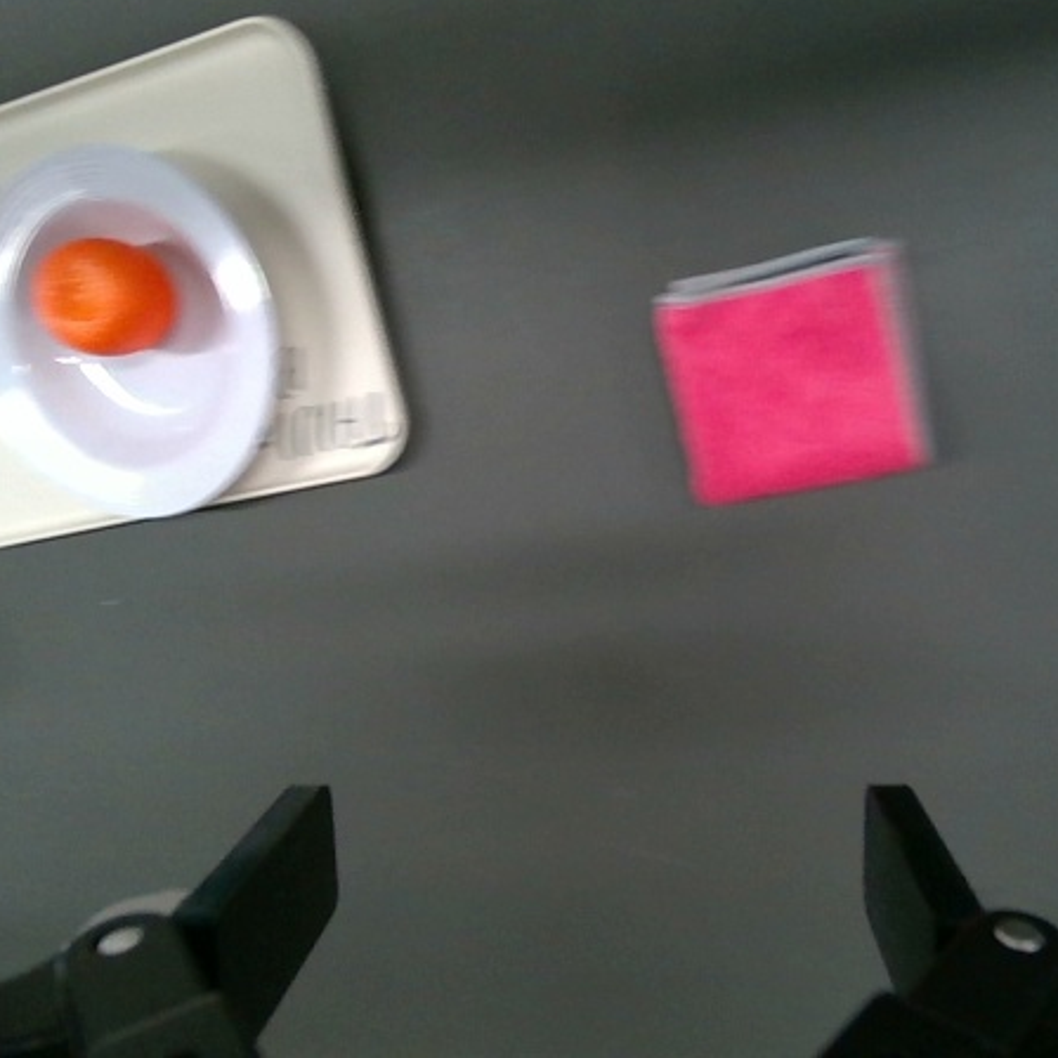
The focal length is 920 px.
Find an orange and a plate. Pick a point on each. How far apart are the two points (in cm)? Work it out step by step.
Orange: at (102, 291), depth ≈ 52.0 cm
Plate: at (154, 430), depth ≈ 59.4 cm
Gap in the image plane ≈ 7.6 cm
Depth gap = 59.4 − 52.0 = 7.4 cm
Total distance = √(gap in the image plane² + depth gap²) = √(7.6² + 7.4²) = 10.6 cm
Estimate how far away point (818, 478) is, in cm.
48.5
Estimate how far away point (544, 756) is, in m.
0.58
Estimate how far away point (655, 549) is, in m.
0.53
